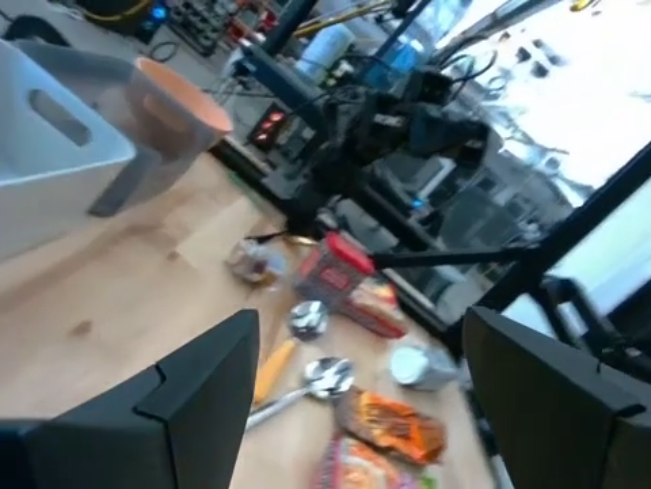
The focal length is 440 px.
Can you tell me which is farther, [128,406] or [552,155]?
[552,155]

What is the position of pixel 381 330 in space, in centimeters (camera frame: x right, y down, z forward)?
(7.9, 12.2, 62.1)

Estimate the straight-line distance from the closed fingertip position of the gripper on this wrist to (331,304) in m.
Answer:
0.45

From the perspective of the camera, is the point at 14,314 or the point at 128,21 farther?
the point at 128,21

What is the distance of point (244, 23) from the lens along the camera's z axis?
17.491ft

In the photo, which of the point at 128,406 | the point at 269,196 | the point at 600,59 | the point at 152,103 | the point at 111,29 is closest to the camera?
the point at 128,406

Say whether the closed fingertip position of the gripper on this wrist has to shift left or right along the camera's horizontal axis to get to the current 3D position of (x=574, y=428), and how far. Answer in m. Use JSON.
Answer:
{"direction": "right", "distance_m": 0.029}

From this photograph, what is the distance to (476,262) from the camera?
755 mm

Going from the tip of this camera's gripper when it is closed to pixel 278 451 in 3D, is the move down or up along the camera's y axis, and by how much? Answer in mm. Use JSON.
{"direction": "down", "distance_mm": 132}

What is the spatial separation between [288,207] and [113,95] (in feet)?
1.06

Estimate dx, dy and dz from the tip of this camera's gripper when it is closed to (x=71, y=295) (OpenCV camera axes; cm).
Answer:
(-18.5, 1.5, 19.0)

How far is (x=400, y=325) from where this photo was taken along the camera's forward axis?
0.63m

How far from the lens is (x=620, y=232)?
350.5 centimetres

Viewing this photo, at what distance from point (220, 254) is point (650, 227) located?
396.4 centimetres

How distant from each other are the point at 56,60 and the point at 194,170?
0.24 meters

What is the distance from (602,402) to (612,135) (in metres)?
4.64

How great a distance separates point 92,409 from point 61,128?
0.35 metres

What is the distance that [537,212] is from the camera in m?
3.70

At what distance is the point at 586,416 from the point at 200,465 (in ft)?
0.20

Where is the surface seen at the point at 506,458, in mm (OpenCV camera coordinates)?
(36, 43, 87)

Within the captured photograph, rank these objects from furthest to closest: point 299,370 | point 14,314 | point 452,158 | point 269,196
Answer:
point 269,196 > point 452,158 > point 299,370 > point 14,314

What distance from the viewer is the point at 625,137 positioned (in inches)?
150.80

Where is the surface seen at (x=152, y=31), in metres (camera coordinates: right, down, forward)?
(-1.904, -2.335, 4.808)

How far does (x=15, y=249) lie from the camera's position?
0.28 meters

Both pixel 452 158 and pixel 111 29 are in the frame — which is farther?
pixel 111 29

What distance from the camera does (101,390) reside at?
259 mm

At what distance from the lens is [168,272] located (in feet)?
1.30
